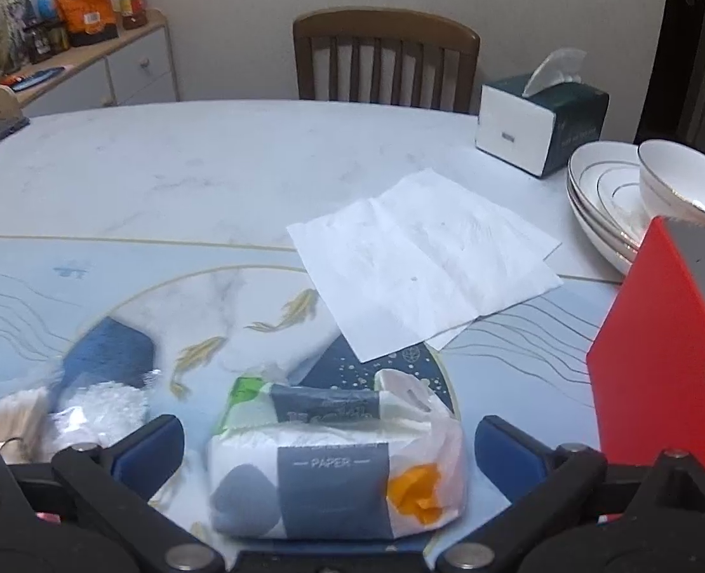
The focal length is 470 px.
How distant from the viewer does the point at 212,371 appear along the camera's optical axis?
0.26m

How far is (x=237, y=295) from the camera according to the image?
311mm

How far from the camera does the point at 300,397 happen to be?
18.9 centimetres

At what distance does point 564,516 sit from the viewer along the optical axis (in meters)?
0.07

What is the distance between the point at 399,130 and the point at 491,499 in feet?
1.34

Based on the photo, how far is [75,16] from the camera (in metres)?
0.87

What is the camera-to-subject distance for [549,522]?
6.3 centimetres

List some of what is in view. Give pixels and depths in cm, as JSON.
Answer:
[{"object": "red open box", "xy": [678, 384], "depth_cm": 16.2}, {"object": "tissue box", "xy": [539, 128], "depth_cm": 40.8}, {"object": "bowl", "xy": [659, 193], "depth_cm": 27.9}, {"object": "wooden chair", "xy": [386, 61], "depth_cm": 109.5}, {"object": "tissue paper pack", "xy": [335, 470], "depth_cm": 17.5}]

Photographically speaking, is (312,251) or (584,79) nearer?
(312,251)

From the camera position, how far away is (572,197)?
33.8 cm

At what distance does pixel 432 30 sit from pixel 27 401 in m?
1.06

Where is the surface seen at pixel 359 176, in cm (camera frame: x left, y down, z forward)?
(-0.7, -10.1, 42.9)

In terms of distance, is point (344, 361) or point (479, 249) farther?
point (479, 249)

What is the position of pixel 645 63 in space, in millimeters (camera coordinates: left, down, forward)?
(-776, -595, 973)

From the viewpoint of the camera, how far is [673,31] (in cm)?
204.0

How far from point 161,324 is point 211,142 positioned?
273 mm

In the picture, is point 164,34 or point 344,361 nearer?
point 344,361

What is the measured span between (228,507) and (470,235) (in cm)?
26.5
